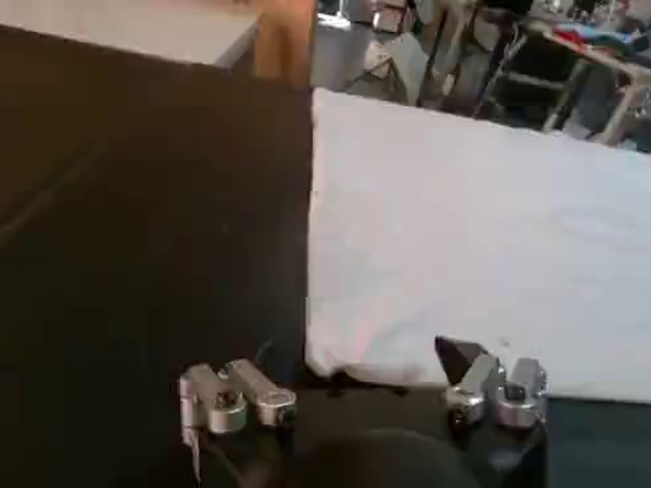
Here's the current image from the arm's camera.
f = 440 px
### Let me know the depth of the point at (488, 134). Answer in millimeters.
around 567 millimetres

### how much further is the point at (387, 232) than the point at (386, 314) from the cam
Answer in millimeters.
around 76 millimetres

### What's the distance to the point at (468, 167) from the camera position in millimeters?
around 481 millimetres

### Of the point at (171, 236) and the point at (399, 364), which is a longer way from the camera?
the point at (171, 236)

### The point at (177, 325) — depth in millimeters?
around 252 millimetres

